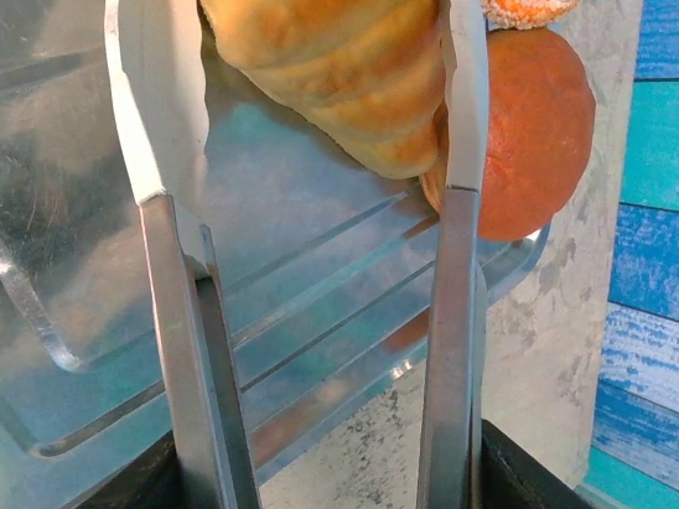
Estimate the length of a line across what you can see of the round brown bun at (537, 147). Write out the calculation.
True size ≈ 8.6 cm
Opposite edges: (533, 231), (543, 28)
Size in the image = √((543 − 533)² + (231 − 28)²) = 203 px
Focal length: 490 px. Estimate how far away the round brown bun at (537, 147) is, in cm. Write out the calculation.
Distance from the camera = focal length × true size ÷ size in the image = 490 × 8.6 ÷ 203 = 20.8 cm
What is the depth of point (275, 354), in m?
0.205
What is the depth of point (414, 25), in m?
0.134
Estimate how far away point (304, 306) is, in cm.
20.6
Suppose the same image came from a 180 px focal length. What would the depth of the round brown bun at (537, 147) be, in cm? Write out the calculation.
Distance from the camera = focal length × true size ÷ size in the image = 180 × 8.6 ÷ 203 = 7.6 cm
